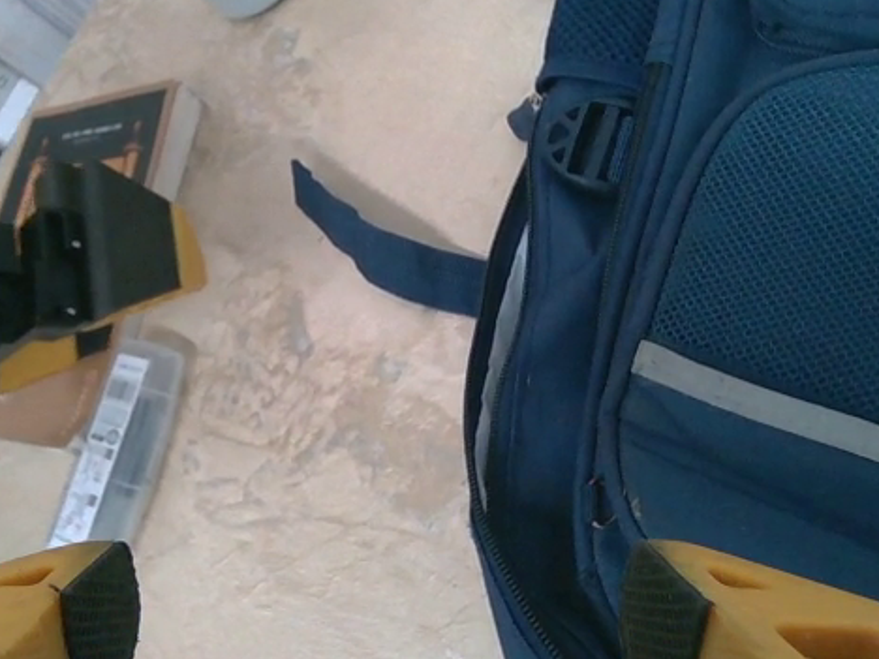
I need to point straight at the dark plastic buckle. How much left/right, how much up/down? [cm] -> right: 6.8 and up: 1.9
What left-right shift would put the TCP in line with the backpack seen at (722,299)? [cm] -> right: 8.3
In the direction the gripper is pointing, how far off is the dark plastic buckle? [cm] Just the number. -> 17.7
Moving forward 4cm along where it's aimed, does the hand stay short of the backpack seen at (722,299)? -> yes
